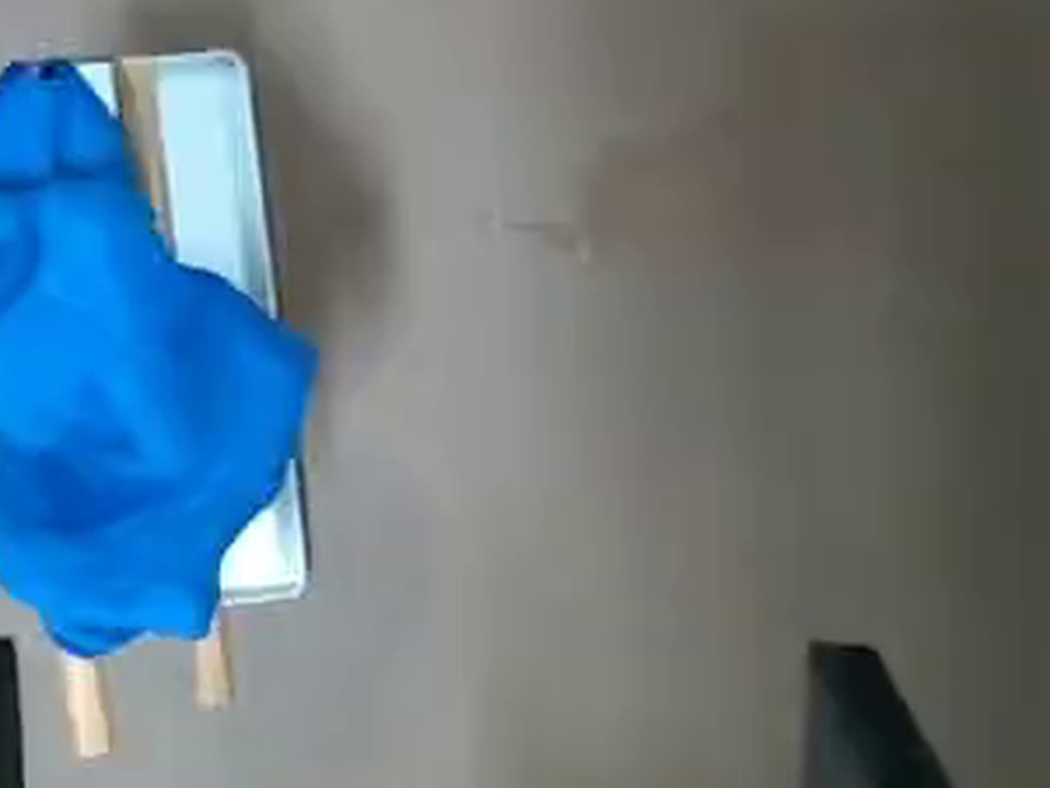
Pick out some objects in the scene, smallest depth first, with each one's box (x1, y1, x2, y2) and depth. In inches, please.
1. wooden stick: [112, 60, 172, 242]; 18.6 in
2. wooden stick: [60, 651, 116, 760]; 19.3 in
3. wooden stick: [192, 613, 234, 711]; 20.1 in
4. white rectangular tray: [77, 49, 308, 606]; 22.5 in

